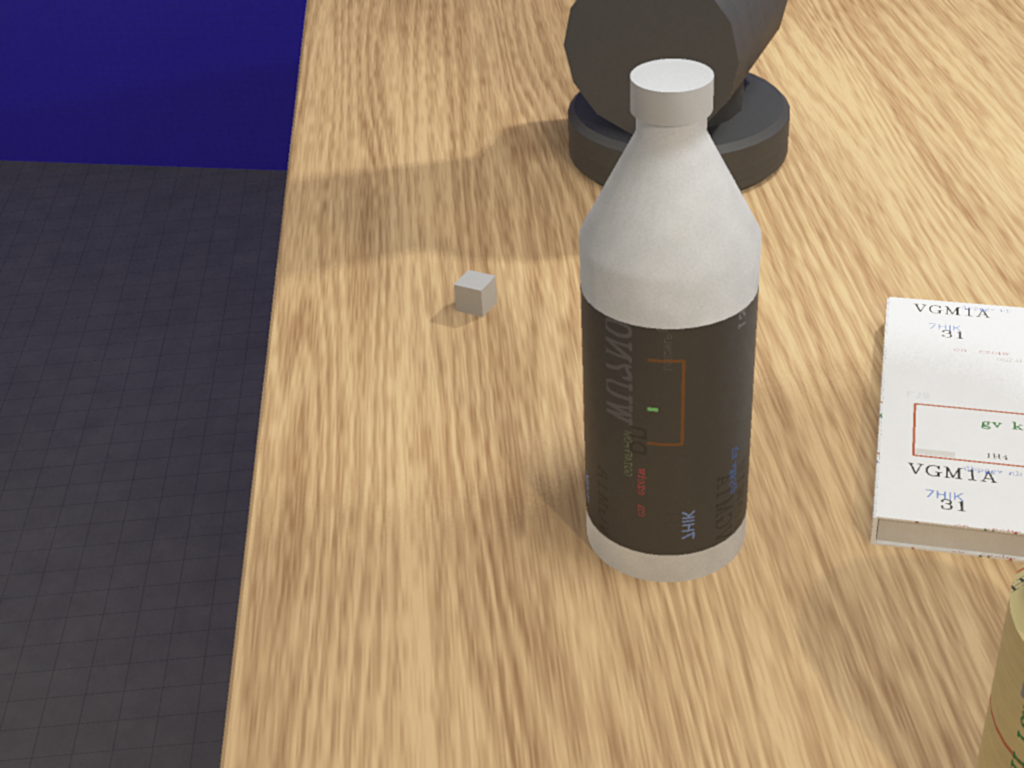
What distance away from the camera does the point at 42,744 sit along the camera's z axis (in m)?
1.804

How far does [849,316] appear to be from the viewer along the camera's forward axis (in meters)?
0.783

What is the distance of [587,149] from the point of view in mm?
913

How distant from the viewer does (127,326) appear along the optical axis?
102.31 inches

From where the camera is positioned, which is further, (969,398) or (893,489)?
(969,398)

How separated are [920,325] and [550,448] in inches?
8.02

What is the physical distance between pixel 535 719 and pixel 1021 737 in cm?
18.4

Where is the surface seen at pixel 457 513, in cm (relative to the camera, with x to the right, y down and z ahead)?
(-2.5, 5.9, 66.5)

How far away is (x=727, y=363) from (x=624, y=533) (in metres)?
0.093

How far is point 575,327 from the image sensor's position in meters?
0.788

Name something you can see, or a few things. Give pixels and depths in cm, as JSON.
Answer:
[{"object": "cube", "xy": [475, 293], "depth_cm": 79.4}]

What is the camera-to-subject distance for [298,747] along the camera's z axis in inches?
21.87

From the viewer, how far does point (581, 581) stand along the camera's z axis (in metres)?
0.623

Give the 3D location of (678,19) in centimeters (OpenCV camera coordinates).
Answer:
(9.6, -21.0, 84.1)

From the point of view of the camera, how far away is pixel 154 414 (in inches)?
93.38

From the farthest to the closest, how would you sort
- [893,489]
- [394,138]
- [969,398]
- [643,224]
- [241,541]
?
[241,541]
[394,138]
[969,398]
[893,489]
[643,224]

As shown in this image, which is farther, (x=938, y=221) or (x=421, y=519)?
(x=938, y=221)

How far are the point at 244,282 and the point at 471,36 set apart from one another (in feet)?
5.368
